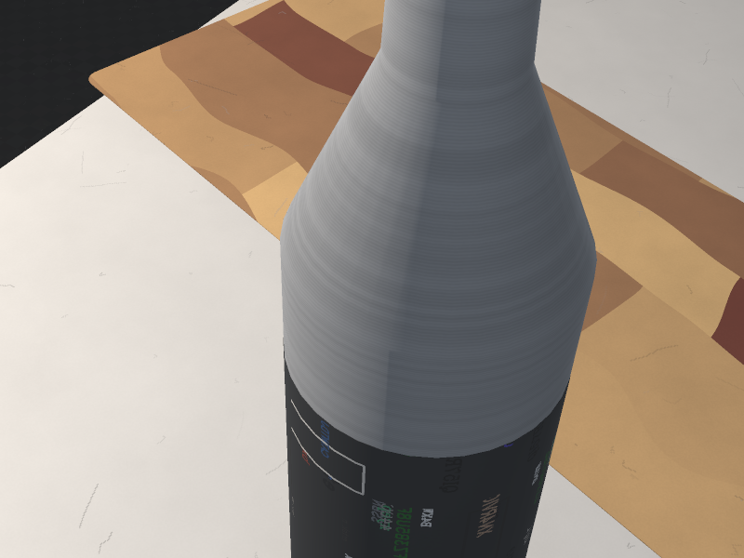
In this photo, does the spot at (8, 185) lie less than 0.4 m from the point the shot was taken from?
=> no
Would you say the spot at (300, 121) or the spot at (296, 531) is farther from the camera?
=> the spot at (300, 121)
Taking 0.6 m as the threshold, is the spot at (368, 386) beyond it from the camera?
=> no
